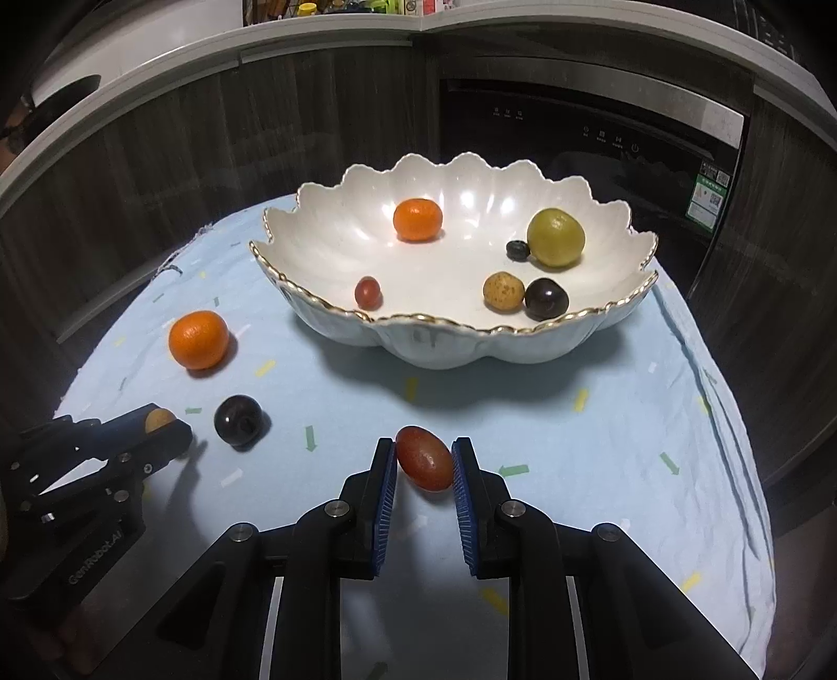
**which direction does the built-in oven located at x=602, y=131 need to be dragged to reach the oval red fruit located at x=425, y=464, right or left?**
left

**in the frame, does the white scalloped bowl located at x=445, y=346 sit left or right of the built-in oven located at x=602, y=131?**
left

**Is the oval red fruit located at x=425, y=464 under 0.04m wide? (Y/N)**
Y

